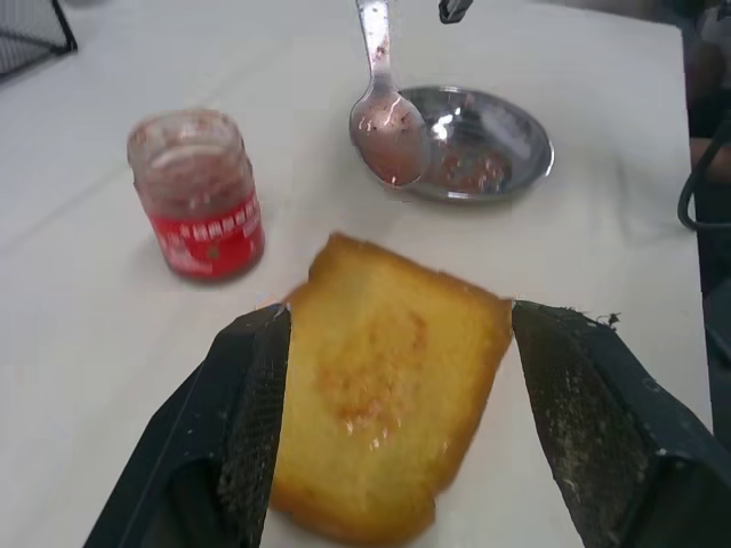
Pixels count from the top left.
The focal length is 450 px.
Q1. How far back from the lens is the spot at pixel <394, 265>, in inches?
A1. 9.5 inches.

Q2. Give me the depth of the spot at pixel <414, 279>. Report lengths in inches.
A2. 9.3 inches.

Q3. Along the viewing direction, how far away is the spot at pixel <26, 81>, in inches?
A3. 15.3 inches.

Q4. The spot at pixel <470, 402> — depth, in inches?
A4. 7.7 inches.

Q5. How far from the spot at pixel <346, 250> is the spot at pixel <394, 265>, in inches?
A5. 1.1 inches.

